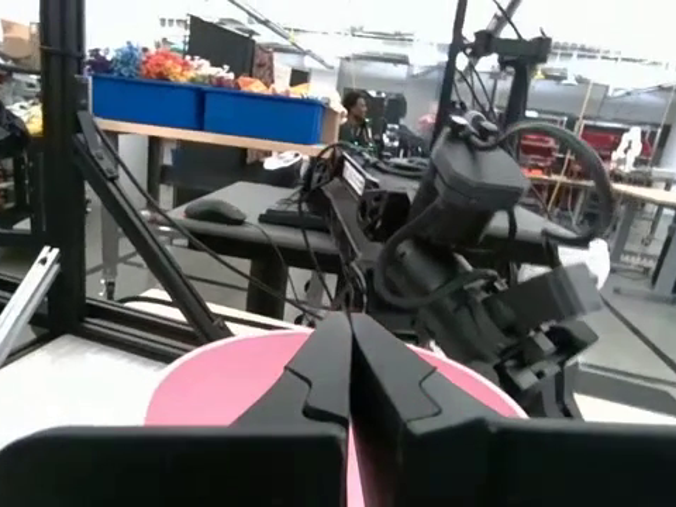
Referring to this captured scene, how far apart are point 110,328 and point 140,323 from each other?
33 millimetres

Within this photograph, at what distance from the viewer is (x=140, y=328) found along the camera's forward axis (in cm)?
52.6

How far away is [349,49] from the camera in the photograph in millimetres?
4186

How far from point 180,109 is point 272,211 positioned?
100.5cm

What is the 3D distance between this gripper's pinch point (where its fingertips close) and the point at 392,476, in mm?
46

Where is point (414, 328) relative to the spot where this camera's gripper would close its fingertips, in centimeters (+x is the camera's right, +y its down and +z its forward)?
(5.8, 4.0, 25.1)

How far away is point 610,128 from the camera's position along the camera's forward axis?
4.19 m

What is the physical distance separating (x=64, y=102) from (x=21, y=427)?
30.4 cm

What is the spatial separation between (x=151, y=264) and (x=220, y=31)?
246.7 cm

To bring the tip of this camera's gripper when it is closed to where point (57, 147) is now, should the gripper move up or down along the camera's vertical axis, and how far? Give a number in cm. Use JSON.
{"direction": "up", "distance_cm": 12.5}

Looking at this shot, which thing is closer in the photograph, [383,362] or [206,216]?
[383,362]

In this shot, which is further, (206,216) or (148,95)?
(148,95)

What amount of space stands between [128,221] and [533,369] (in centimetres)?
39.7

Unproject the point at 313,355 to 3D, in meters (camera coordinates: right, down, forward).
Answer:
(-0.004, 0.018, 0.079)

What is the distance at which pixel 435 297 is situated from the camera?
0.33m

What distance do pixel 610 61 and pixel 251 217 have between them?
4.26 m

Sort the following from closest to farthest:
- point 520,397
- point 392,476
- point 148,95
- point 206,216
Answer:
point 392,476, point 520,397, point 206,216, point 148,95

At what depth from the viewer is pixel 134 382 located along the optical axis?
466 millimetres

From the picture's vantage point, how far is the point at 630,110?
13.607ft

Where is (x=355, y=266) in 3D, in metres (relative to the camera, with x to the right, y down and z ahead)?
(0.015, 0.012, 0.417)

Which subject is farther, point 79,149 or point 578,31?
point 578,31

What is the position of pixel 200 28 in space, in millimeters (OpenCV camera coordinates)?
(-747, -1219, 2407)

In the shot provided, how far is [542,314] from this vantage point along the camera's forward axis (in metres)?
0.29

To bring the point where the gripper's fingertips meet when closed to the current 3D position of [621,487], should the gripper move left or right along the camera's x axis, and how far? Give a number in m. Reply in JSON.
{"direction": "right", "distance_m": 0.020}

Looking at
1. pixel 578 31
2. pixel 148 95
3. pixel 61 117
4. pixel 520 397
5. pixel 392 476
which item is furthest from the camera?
pixel 578 31

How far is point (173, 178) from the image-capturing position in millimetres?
2084

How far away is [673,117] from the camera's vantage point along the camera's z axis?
4.10m
